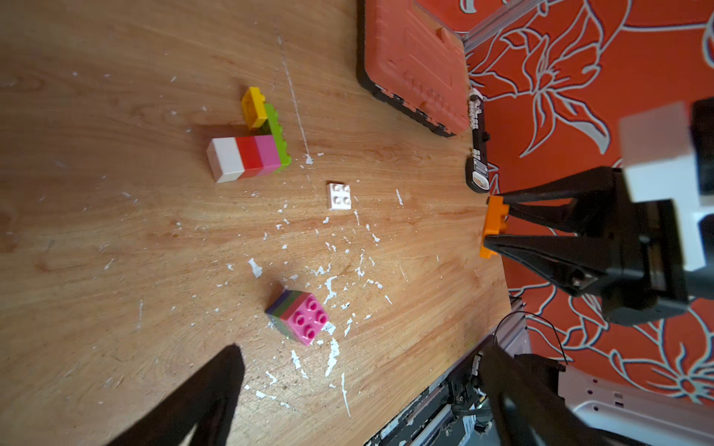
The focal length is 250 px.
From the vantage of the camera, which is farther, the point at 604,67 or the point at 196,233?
the point at 604,67

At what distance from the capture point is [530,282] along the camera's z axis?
69.3 cm

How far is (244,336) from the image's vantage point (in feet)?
0.803

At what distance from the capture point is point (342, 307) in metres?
0.322

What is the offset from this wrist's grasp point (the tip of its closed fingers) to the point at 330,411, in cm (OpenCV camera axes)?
(-3.6, 16.2, 19.4)

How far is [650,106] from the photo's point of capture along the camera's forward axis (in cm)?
51.3

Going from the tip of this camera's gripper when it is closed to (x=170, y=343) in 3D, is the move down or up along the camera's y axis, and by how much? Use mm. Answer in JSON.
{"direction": "down", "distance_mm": 50}

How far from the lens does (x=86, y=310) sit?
181 millimetres

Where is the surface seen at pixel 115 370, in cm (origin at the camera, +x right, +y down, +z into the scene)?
(-18.3, 10.8, 18.6)

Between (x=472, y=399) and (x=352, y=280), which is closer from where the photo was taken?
(x=352, y=280)

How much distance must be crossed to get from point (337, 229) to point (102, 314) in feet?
0.739

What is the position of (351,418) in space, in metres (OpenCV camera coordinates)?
(-0.012, 0.233, 0.306)

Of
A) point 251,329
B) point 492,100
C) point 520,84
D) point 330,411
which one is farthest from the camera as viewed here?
point 492,100

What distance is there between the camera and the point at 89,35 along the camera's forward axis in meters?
0.204

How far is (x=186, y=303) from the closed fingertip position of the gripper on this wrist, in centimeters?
19.8

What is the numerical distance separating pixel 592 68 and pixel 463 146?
0.323m

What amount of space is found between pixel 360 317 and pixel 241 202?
8.05 inches

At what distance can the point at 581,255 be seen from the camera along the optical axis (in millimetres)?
189

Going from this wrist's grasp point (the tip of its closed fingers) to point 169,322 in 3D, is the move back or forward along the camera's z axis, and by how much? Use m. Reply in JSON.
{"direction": "forward", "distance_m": 0.115}

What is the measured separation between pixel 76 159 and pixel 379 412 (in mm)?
402

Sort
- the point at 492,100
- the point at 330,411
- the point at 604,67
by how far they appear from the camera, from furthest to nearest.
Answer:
the point at 492,100, the point at 604,67, the point at 330,411

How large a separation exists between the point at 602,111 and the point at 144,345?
2.855ft

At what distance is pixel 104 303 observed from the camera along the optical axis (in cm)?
18.8

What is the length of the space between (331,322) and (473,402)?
35.5 cm

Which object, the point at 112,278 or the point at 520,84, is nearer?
the point at 112,278

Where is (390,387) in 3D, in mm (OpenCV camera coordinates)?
(41, 227, 353)

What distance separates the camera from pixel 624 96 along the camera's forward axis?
21.21 inches
